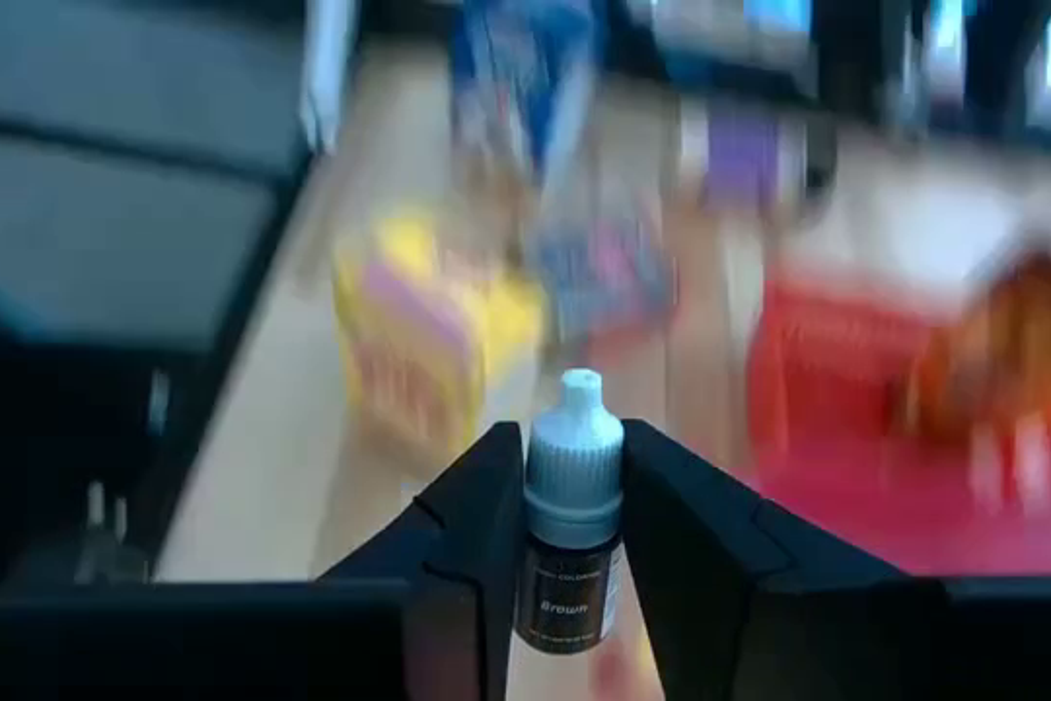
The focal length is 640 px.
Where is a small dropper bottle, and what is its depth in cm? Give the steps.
Location: (571, 565)
Opposite edges: (563, 654), (582, 368)
Span in the image = sqrt((582 - 563)^2 + (654 - 368)^2) = 287 px
Actual span: about 4.7 cm
Distance = focal length * actual span / span in the image = 640 * 4.7 / 287 = 10.5 cm
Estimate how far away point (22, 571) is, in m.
0.22
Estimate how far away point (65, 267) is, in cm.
35.5
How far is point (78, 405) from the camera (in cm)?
31.0
